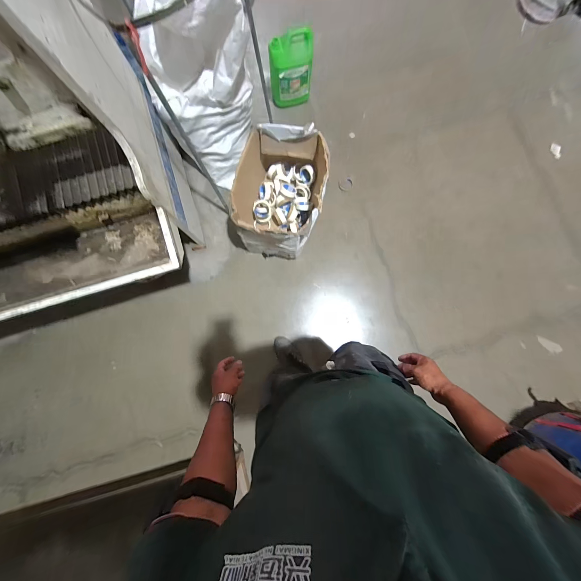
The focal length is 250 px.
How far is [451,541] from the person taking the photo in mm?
171

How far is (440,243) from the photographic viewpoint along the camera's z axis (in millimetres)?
1373

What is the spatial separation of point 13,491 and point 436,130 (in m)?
3.022

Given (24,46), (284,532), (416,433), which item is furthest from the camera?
(24,46)

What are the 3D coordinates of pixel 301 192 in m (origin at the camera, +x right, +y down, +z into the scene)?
(0.062, -0.554, 1.399)

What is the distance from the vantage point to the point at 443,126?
55.29 inches

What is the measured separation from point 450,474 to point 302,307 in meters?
1.194

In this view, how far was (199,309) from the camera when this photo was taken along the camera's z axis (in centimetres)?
141.4

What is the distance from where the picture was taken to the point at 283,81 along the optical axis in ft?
4.471

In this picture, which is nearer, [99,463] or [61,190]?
[61,190]

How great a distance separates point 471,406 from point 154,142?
4.551 feet

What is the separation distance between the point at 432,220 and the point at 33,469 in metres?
2.611

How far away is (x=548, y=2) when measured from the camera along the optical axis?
1.472m

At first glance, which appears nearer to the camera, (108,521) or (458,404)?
(458,404)

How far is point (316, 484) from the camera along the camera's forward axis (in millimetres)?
235

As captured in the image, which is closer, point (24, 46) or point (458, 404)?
point (458, 404)

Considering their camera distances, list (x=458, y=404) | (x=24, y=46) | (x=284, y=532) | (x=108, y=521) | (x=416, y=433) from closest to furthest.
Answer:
1. (x=284, y=532)
2. (x=416, y=433)
3. (x=458, y=404)
4. (x=24, y=46)
5. (x=108, y=521)

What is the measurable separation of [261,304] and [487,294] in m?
1.234

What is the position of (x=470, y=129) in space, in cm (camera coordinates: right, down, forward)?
(100.5, -90.0, 138.5)

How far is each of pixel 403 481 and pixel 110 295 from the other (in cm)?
187.8

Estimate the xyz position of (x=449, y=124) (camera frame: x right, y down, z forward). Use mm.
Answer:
(900, -939, 1403)

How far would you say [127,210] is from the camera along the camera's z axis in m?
1.117

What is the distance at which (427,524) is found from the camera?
0.597ft
